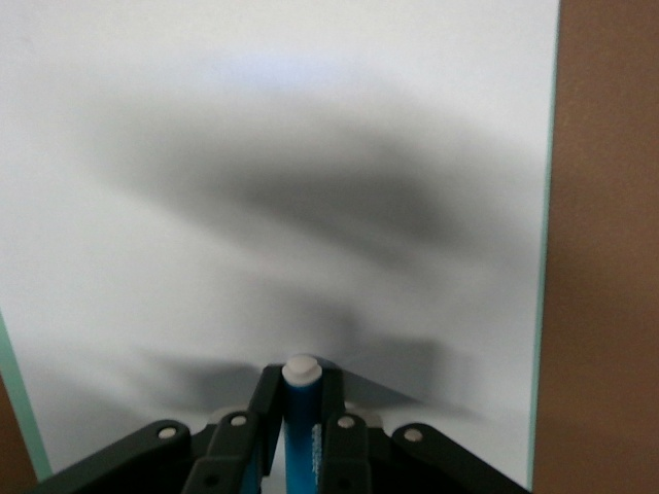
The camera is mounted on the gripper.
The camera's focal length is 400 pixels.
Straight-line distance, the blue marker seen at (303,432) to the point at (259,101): 120 mm.
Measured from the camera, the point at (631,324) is 146 mm away.
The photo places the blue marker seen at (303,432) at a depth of 149 mm.
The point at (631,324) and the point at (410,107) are 114 mm apart.
